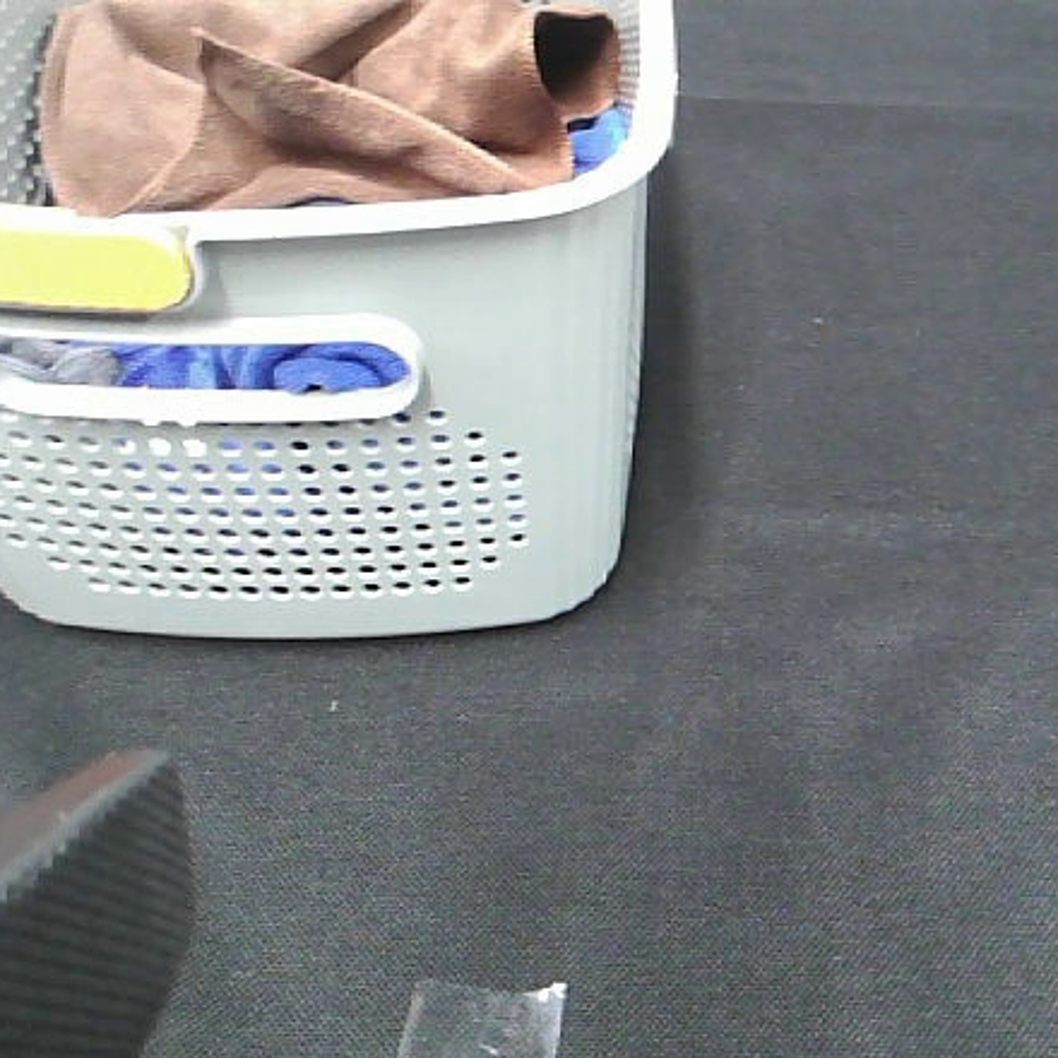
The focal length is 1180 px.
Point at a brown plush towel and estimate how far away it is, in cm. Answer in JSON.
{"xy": [308, 109], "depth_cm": 43.9}
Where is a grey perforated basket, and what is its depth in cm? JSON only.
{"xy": [308, 518], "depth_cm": 37.5}
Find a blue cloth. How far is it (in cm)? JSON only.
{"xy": [256, 369], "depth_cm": 32.8}
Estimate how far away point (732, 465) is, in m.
0.500
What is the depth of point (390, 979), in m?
0.355
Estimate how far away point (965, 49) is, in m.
0.743
